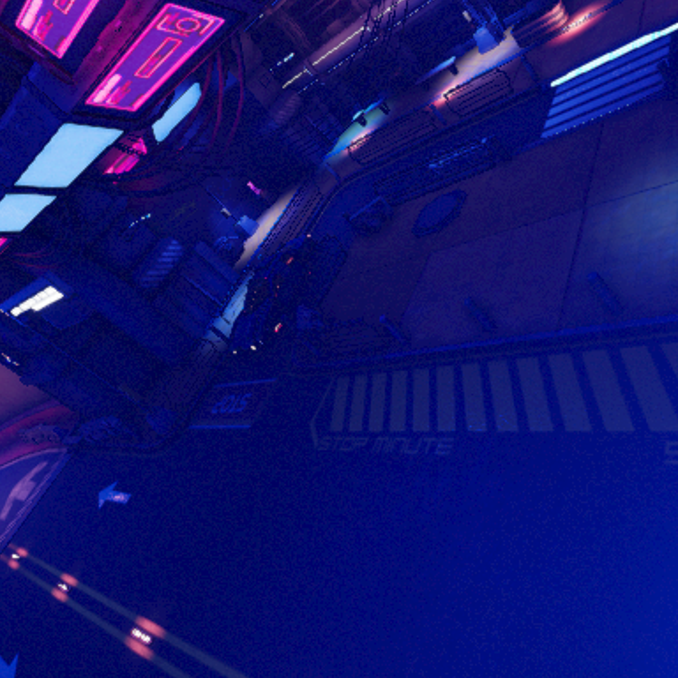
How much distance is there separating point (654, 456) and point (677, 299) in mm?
3055

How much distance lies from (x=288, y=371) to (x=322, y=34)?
21.5 m

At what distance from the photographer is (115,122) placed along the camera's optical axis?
1195 centimetres

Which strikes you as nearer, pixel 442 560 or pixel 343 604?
pixel 442 560

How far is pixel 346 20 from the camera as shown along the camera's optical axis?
28.9 meters

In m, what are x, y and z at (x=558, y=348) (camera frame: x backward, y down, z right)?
(-11.64, 0.14, 4.56)

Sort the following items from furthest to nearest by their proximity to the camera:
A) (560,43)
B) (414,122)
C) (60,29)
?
1. (414,122)
2. (560,43)
3. (60,29)

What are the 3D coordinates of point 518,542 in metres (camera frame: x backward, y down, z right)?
(-9.79, 3.29, 2.99)

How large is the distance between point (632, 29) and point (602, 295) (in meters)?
12.7

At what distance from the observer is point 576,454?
9.97 m

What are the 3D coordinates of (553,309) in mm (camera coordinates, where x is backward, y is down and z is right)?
(-12127, -687, 4677)

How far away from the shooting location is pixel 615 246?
1199 centimetres

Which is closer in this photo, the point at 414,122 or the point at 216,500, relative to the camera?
the point at 216,500

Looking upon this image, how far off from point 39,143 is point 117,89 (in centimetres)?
313

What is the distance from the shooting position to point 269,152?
32858 mm

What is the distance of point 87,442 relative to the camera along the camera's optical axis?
27687 mm

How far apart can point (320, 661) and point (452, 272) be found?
31.4 ft

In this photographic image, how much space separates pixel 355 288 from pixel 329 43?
18082mm

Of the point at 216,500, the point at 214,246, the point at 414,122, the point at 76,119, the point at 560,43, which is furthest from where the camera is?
the point at 214,246

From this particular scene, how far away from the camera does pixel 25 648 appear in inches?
758

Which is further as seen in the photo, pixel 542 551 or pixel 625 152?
pixel 625 152

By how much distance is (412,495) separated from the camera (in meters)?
12.0

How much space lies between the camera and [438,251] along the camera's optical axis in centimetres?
1690
